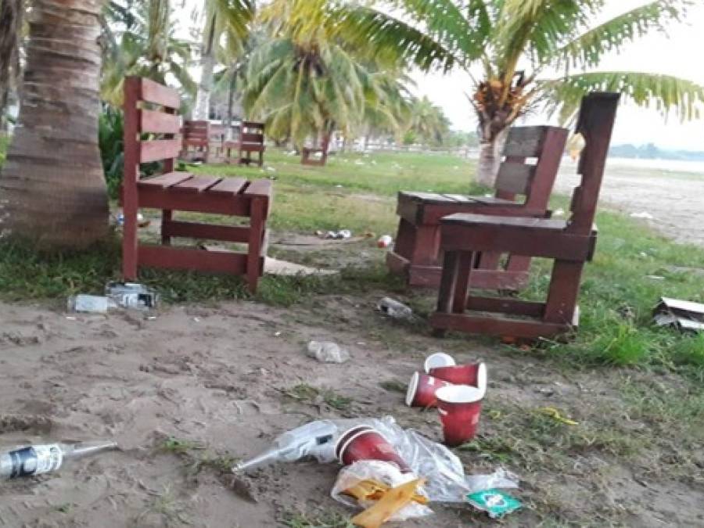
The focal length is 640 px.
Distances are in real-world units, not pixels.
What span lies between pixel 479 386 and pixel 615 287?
2892 millimetres

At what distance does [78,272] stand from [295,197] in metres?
6.02

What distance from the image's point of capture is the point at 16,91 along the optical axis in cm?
668

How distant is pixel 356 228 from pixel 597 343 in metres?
4.12

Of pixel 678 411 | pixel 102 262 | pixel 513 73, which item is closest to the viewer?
pixel 678 411

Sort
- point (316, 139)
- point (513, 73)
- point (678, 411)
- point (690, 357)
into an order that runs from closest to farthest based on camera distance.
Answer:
1. point (678, 411)
2. point (690, 357)
3. point (513, 73)
4. point (316, 139)

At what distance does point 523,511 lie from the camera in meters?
1.97

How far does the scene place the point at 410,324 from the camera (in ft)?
12.8

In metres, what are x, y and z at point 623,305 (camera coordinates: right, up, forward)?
(1.89, -0.29, 4.47)

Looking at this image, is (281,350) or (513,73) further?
(513,73)

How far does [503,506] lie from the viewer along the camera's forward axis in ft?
6.34

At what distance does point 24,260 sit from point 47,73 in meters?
1.22

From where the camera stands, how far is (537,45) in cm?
1002

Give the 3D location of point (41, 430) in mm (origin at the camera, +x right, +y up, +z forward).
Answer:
(-1062, -571, 2164)

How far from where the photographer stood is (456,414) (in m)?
2.33

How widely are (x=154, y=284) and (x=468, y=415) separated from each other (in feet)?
7.99

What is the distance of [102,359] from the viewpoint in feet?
9.43

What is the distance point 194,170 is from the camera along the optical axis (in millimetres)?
13540

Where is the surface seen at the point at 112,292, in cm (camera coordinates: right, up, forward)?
(-140, -17, 368)

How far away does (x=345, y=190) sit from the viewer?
12148 mm

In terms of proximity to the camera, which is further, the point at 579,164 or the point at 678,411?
the point at 579,164

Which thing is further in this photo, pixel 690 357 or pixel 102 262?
pixel 102 262

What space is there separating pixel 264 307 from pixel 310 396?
4.38 feet
